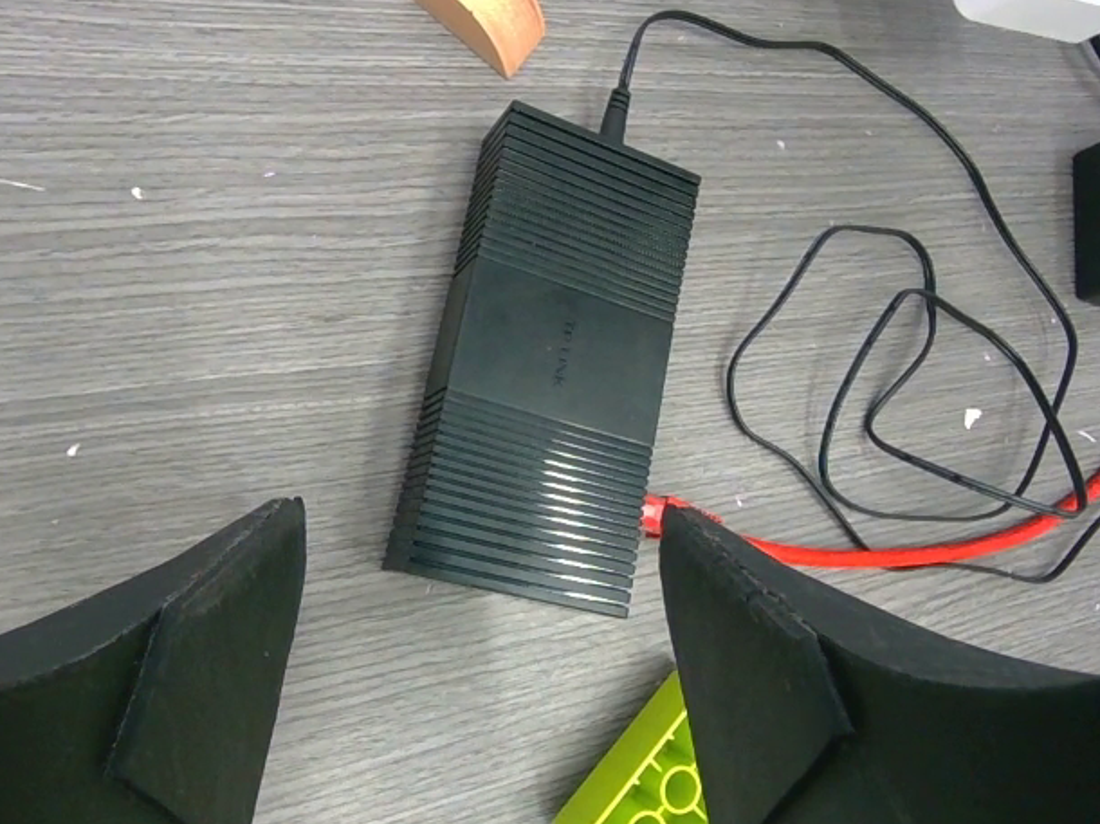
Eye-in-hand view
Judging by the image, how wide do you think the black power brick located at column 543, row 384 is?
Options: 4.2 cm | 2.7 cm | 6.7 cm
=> 6.7 cm
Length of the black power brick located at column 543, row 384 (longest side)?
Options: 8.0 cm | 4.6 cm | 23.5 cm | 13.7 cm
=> 13.7 cm
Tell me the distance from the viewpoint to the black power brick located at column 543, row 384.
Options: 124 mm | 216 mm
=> 216 mm
